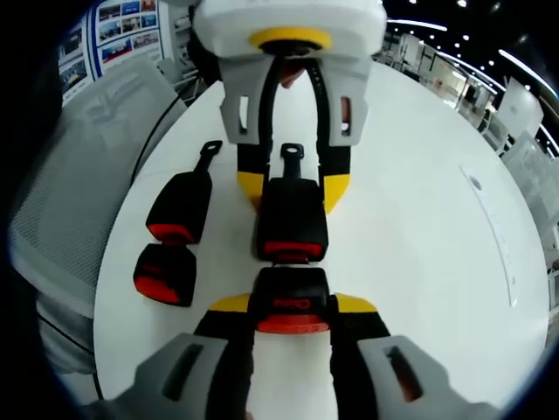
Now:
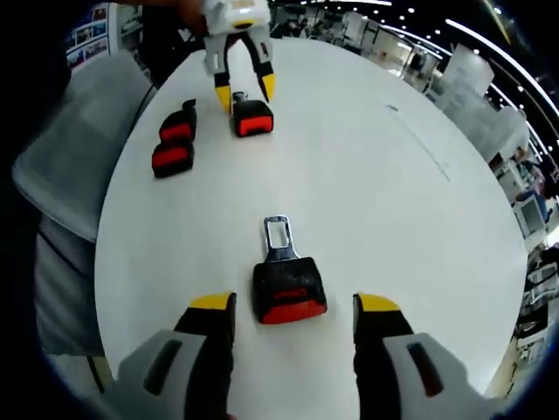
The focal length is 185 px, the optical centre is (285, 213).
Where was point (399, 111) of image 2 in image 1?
[482, 189]
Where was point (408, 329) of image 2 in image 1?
on the gripper
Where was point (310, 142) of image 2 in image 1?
[381, 278]
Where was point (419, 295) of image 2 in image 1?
out of view
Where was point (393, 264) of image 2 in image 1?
out of view
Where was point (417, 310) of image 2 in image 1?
out of view
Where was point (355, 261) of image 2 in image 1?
out of view
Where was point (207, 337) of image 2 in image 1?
on the gripper
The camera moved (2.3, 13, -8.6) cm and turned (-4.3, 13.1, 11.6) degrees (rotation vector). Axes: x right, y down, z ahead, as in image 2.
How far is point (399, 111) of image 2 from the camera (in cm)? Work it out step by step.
Match in image 1: (482, 189)
Lens distortion: too large to triangulate
Depth by eye ≈ 38.0 cm
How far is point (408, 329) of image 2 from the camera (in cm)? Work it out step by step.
Match in image 1: it moves with the camera, so can't triangulate
Depth by eye ≈ 6.0 cm
